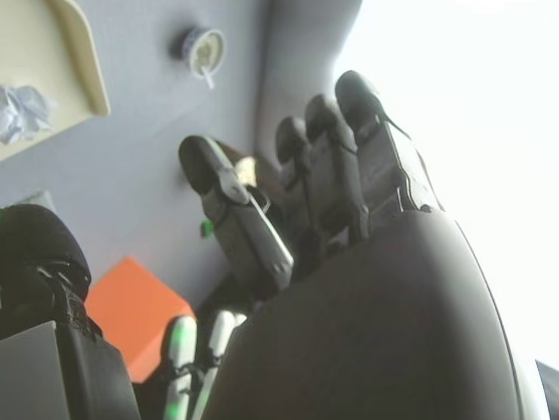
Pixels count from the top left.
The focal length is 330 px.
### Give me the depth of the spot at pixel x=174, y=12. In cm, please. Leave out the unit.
26.3

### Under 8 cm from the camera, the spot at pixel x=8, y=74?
Nope

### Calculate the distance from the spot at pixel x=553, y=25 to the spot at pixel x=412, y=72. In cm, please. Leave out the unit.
11.0

